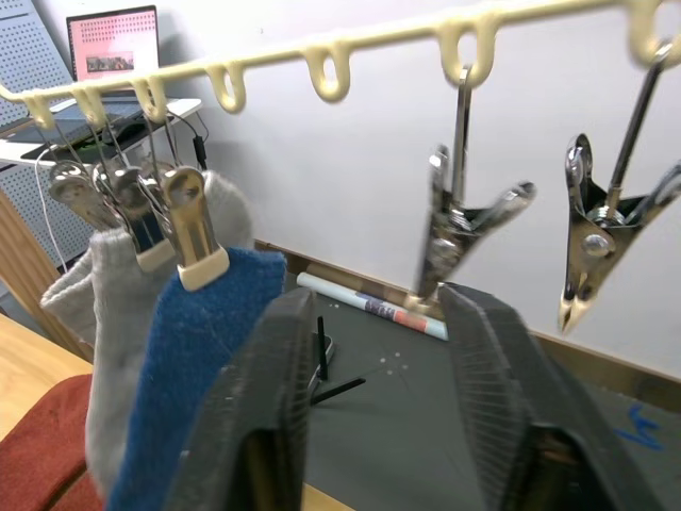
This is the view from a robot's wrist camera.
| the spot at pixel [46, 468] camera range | 31cm |
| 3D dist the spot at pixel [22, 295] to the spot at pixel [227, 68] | 46cm |
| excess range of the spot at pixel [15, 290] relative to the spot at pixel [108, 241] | 29cm |
